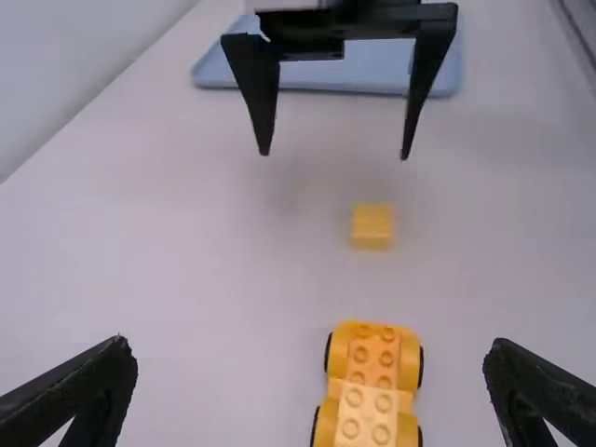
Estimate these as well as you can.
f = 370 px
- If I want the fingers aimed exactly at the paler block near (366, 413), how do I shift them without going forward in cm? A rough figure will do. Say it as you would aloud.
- three centimetres to the right, ten centimetres down
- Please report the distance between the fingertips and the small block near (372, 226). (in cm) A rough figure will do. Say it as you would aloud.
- twenty-two centimetres
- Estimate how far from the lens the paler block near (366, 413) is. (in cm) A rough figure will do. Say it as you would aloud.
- twenty centimetres
